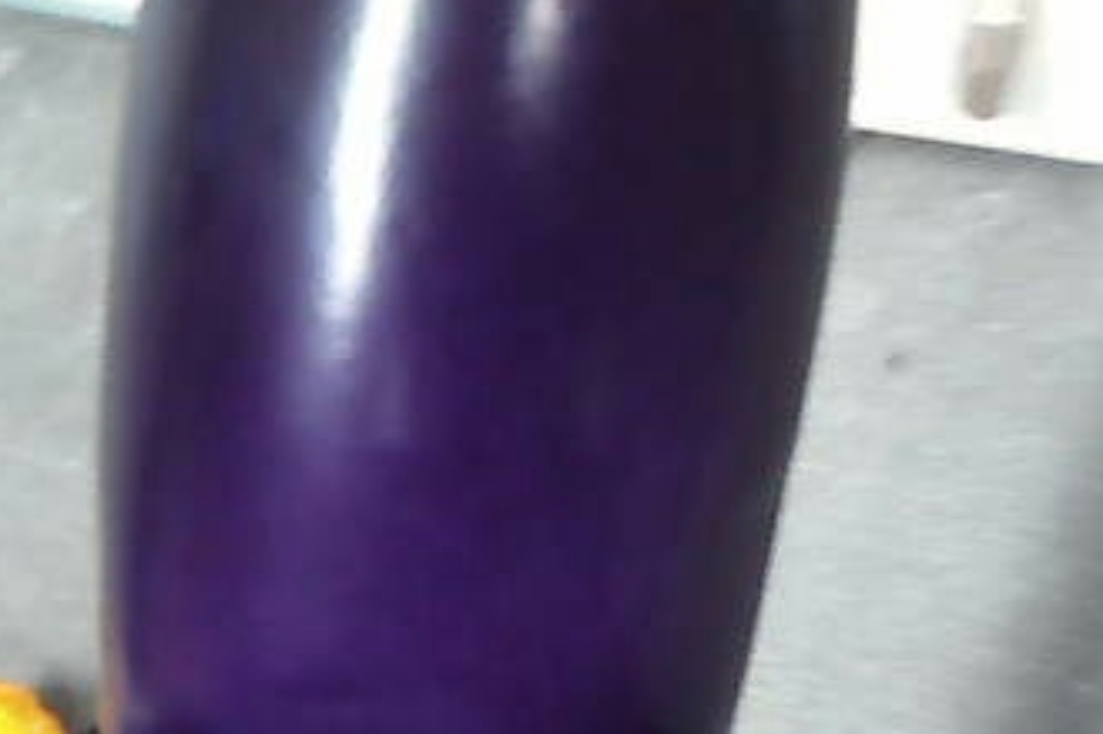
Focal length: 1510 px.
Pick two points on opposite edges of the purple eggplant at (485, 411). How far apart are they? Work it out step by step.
Physical size ≈ 4.0 cm
Opposite edges: (105, 389), (794, 429)
Size in pixels = √((794 - 105)² + (429 - 389)²) = 690 px
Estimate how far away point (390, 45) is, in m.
0.072
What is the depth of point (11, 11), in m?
0.496
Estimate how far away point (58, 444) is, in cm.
41.4
